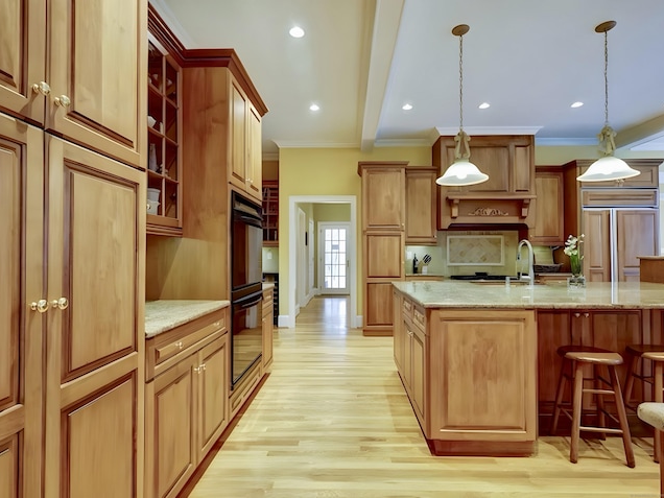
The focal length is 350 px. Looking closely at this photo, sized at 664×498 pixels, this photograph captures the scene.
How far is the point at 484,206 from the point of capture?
5.23 meters

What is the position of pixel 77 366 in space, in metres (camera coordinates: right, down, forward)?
(-0.74, 0.34, 1.02)

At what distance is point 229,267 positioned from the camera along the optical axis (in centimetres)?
224

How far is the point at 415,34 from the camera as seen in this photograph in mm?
2893

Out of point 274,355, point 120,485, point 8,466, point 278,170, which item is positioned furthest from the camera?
point 278,170

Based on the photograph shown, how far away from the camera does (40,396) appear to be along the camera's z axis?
89 centimetres

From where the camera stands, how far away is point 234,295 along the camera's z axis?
7.59 feet

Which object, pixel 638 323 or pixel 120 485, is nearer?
pixel 120 485

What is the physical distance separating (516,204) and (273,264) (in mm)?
4202

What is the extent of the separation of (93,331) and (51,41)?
2.68 ft

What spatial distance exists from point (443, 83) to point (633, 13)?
154cm

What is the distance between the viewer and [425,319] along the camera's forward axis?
2082 millimetres

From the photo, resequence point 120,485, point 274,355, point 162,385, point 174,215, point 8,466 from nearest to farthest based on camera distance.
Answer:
1. point 8,466
2. point 120,485
3. point 162,385
4. point 174,215
5. point 274,355

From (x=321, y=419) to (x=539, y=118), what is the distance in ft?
15.5

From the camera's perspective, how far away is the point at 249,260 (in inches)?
105

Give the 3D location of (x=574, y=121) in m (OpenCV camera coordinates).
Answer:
(3.38, -1.78, 4.86)

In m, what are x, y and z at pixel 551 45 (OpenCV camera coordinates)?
(1.94, -1.80, 3.07)

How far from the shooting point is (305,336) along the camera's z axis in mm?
5009

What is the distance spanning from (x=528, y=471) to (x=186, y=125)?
9.40 feet

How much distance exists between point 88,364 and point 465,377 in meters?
1.82

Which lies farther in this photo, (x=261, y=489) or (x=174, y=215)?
(x=174, y=215)

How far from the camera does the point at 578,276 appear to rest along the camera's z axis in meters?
2.78

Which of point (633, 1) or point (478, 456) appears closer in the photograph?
point (478, 456)
